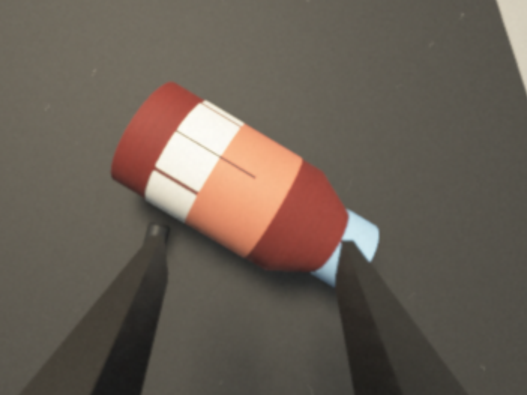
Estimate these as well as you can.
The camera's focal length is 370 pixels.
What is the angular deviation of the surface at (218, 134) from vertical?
64 degrees
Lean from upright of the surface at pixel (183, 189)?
54 degrees
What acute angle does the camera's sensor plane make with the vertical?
81 degrees
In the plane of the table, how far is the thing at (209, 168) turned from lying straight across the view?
30 degrees
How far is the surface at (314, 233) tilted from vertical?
61 degrees
